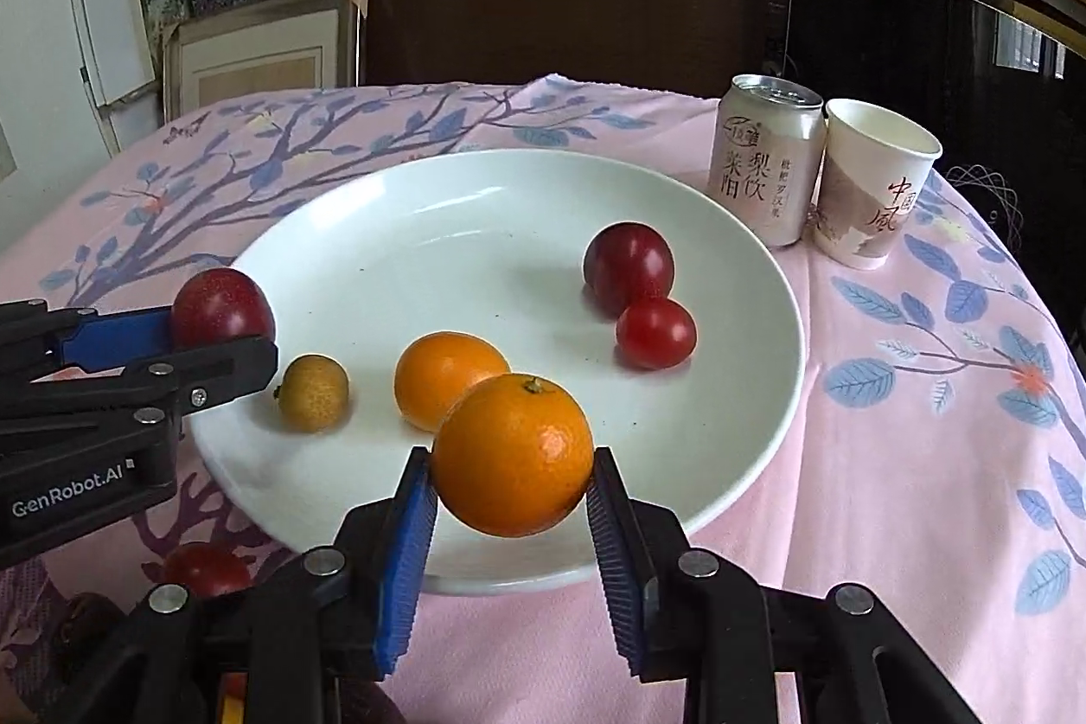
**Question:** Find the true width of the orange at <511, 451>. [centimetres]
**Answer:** 3.3 cm

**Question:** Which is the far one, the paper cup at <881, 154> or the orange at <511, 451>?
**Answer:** the paper cup

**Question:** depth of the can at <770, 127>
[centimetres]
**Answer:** 23.9 cm

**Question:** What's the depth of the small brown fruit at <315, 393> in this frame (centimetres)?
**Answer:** 18.2 cm

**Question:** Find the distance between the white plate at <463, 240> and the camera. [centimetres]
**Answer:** 28.8 cm

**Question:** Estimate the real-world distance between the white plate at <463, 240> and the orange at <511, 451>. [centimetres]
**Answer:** 19.9 cm

